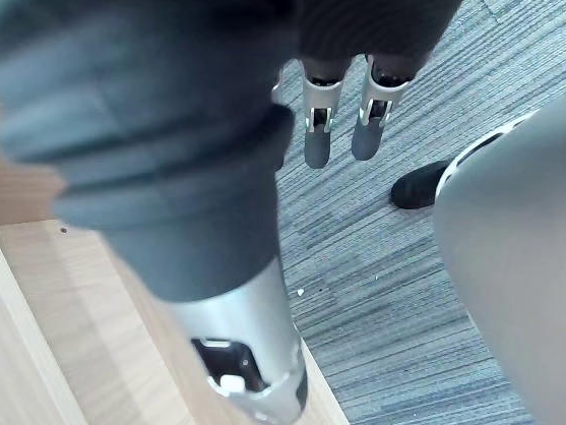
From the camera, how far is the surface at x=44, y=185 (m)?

around 0.591 meters

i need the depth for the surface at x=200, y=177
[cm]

around 4.1 centimeters

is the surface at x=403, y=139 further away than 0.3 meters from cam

yes

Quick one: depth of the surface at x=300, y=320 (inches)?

around 27.2 inches

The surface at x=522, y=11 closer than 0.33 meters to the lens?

no

